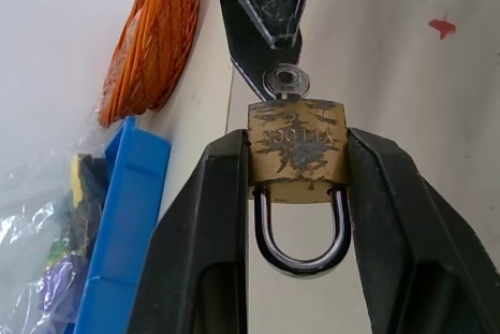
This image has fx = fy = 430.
1. In the camera image, is the brass padlock up or down from the key?
down
2. Is the width of the key smaller than 3 centimetres? Return a boolean.
true
